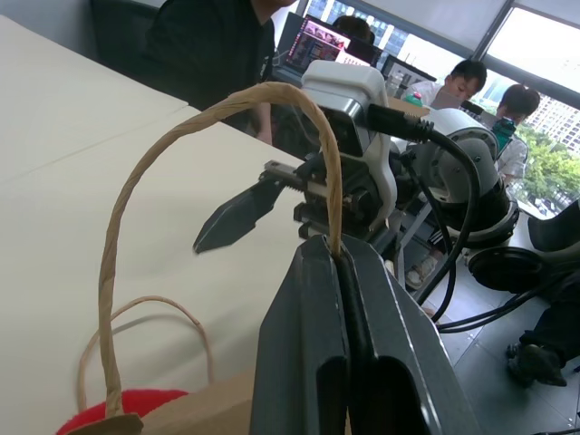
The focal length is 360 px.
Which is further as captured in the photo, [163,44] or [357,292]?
[163,44]

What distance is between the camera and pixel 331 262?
75mm

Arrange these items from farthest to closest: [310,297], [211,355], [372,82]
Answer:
[211,355] > [372,82] > [310,297]

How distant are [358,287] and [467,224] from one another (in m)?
0.24

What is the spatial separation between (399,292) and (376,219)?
0.588 feet

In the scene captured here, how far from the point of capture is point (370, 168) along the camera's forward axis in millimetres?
221

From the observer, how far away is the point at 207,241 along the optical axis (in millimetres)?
216

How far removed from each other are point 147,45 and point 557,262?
971 millimetres

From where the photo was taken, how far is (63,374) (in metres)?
0.22

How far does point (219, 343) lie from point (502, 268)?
10.50 inches

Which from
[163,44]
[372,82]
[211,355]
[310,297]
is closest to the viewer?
[310,297]

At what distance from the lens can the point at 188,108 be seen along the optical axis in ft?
2.52

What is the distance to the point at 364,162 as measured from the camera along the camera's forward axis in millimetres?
217

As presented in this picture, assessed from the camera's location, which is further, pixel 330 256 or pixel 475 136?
pixel 475 136

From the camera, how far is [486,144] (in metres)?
0.28

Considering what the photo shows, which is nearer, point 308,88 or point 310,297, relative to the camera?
point 310,297

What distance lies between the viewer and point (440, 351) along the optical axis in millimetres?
60

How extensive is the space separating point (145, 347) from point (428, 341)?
24.6 cm

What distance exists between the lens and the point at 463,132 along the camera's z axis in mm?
271

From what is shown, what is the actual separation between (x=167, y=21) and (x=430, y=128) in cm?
90.9

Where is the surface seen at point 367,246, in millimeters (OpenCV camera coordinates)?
(18, 6, 82)

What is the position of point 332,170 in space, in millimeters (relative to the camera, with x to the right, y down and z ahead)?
(11, -12, 87)

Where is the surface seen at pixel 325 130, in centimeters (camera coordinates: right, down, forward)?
(0.9, -2.1, 8.4)
